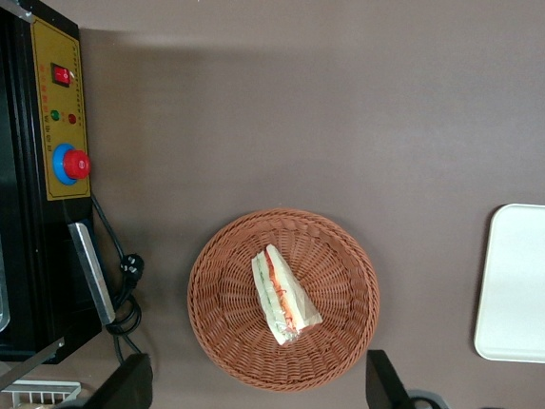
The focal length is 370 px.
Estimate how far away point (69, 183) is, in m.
0.53
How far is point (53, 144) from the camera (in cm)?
49.5
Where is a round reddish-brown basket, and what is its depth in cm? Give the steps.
Location: (219, 314)
Endpoints: (187, 300), (379, 300)
Size in the image = 379 − 187 = 192 px
Physical size ≈ 29.2 cm
Depth = focal length × physical size ÷ size in the image = 370 × 29.2 ÷ 192 = 56.3 cm
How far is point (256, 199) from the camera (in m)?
0.59
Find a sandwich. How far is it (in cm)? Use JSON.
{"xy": [282, 296], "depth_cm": 51.7}
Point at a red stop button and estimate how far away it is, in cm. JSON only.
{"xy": [77, 165], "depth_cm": 53.4}
